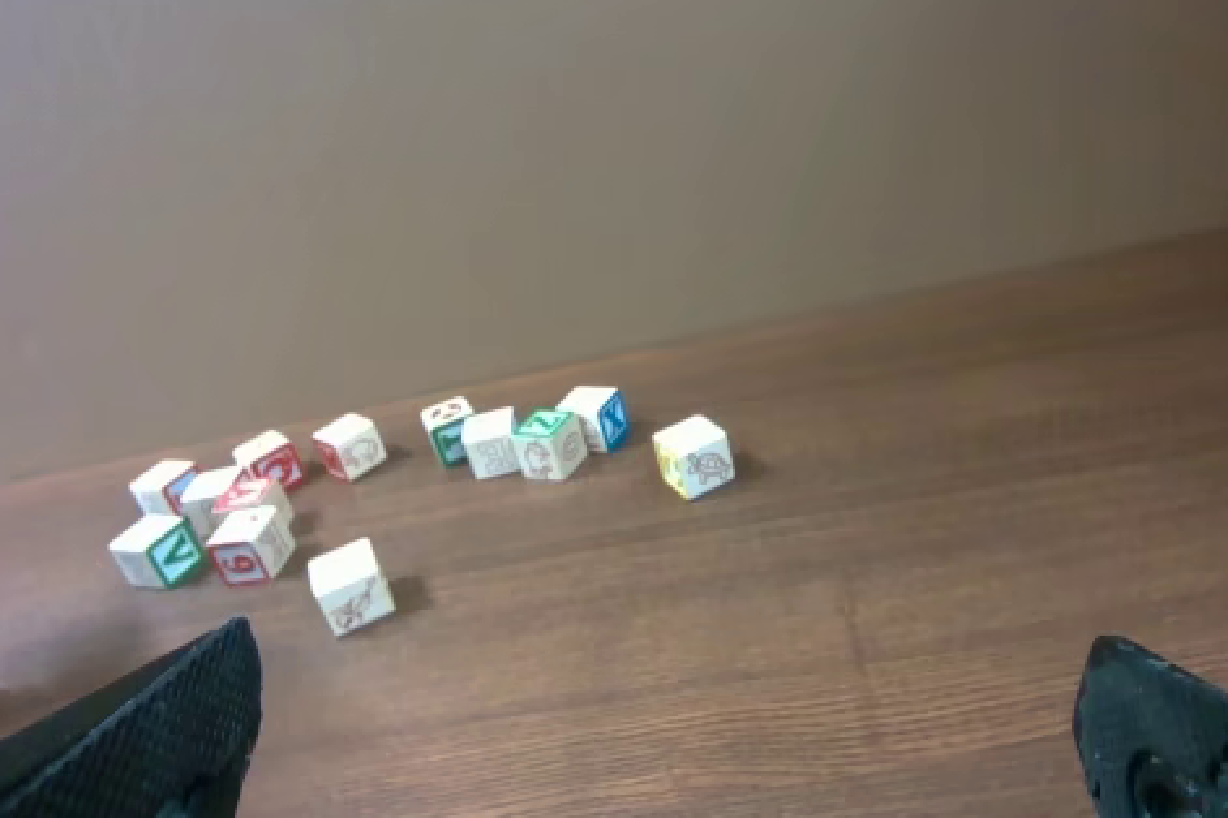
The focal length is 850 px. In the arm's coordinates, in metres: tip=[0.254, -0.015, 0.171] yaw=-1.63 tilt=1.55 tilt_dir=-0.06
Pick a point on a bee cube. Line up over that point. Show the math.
Bee cube: at (692, 444)
Going straight down, the gripper lands: below the image
Gap right in the image: about -0.021 m
Gap up in the image: about 0.313 m
Image right, in the arm's axes = (cos(yaw), sin(yaw)) = (cos(-1.63), sin(-1.63)) = (-0.059, -0.998)
Image up, in the arm's axes = (-sin(yaw), cos(yaw)) = (0.998, -0.059)
Move = gap right * image right + gap up * image up = -0.021 * (-0.059, -0.998) + 0.313 * (0.998, -0.059) = (0.314, 0.002) m
Goal = tip + move = (0.254, -0.015) + (0.314, 0.002) = (0.568, -0.013) m
Distance to move = sqrt(0.314^2 + 0.002^2) = 0.314 m
Lined up before the move (within 0.02 m)? 0.314 >= 0.02, so no
